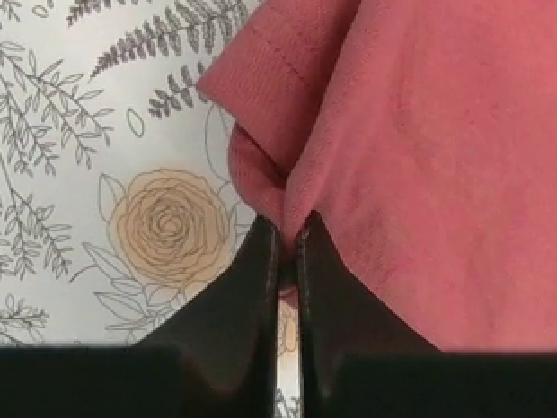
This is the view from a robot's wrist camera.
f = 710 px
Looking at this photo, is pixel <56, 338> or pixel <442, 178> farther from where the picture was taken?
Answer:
pixel <56, 338>
